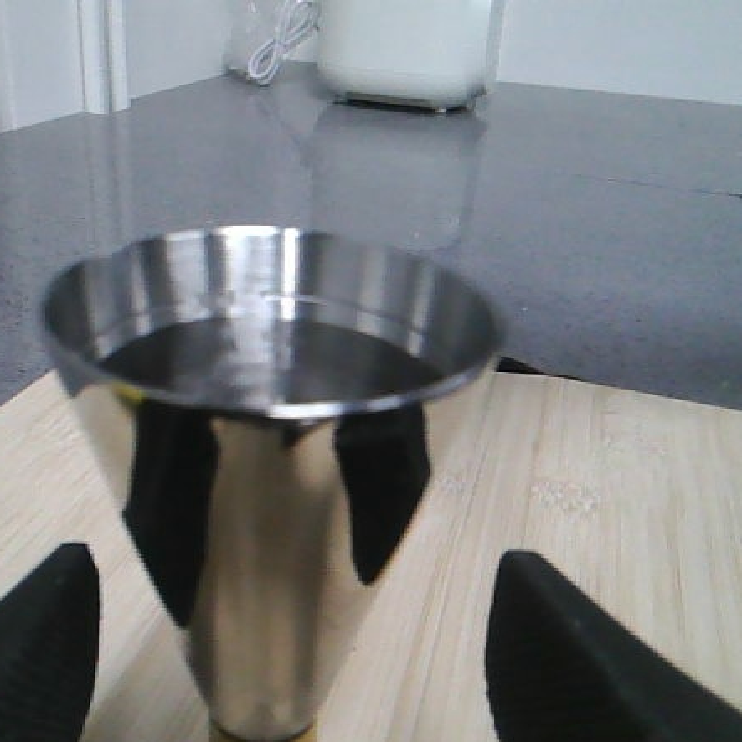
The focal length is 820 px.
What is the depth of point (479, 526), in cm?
24.2
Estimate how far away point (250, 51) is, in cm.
110.2
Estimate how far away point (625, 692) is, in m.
0.08
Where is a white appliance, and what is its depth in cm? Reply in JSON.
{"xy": [387, 51], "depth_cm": 93.4}
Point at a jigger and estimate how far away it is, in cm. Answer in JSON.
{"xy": [272, 386], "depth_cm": 9.4}
